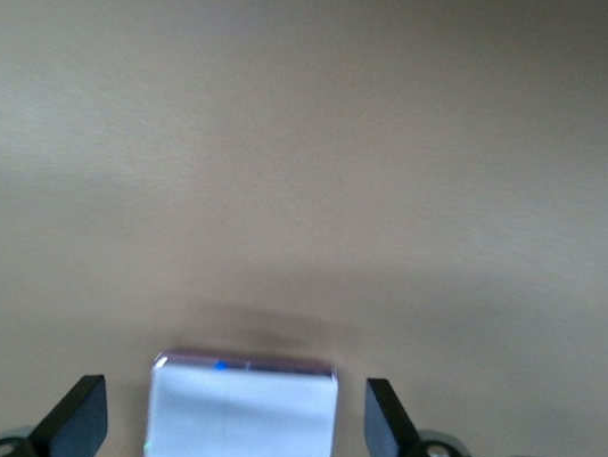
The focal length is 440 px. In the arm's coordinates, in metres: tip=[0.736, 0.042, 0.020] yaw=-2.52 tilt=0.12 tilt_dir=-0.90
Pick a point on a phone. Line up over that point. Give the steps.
Phone: pixel (243, 432)
Going straight down, the gripper lands at: (241, 380)
Error right in the image ≈ 0.000 m
Error up in the image ≈ -0.022 m
Image right, in the arm's axes = (cos(yaw), sin(yaw)) = (cos(-2.52), sin(-2.52)) = (-0.813, -0.582)
Image up, in the arm's axes = (-sin(yaw), cos(yaw)) = (0.582, -0.813)
Move = error right × image right + error up × image up = 0.000 × (-0.813, -0.582) + (-0.022) × (0.582, -0.813) = (-0.013, 0.018) m
Goal = tip + move = (0.736, 0.042) + (-0.013, 0.018) = (0.723, 0.060) m
Length of the move = √((-0.013)² + 0.018²) = 0.022 m
Lined up already (within 0.02 m)? 0.022 ≥ 0.02, so no
